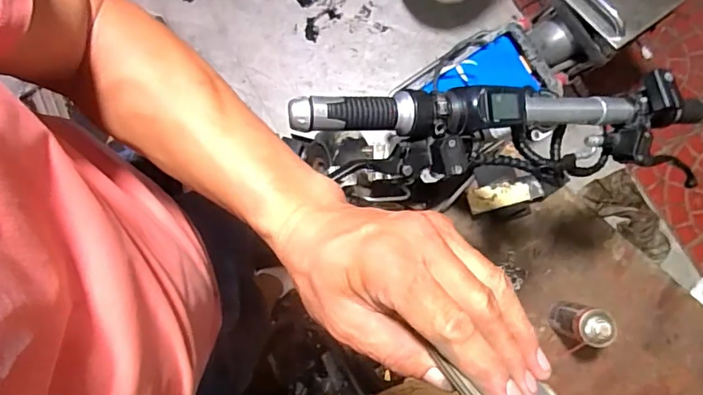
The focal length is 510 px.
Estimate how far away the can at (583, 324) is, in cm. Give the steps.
Edge pixels: (549, 318), (617, 333)
Physical span: about 12.8 cm
Span in the image = sqrt((617 - 549)^2 + (333 - 318)^2) = 70 px
Depth = focal length * physical span / span in the image = 510 * 12.8 / 70 = 93.3 cm
